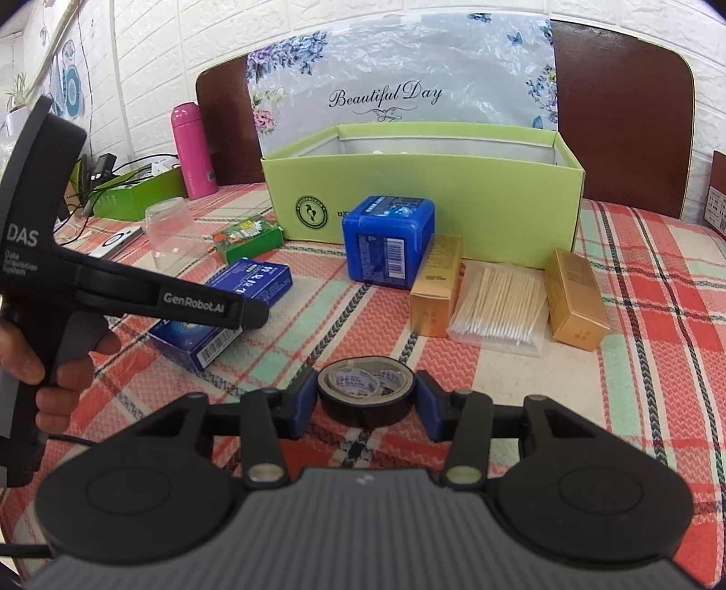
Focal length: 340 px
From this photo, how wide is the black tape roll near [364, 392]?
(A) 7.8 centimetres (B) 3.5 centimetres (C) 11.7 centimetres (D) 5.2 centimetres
B

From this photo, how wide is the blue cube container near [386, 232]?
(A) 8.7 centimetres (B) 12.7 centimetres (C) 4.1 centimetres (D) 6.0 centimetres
D

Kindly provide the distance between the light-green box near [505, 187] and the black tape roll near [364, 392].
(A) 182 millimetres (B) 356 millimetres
A

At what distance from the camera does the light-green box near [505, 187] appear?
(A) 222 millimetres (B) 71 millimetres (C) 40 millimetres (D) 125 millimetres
A

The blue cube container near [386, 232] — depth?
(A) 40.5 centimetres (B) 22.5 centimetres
B

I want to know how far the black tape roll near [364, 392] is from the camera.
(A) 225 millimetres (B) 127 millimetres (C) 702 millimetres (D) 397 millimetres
B

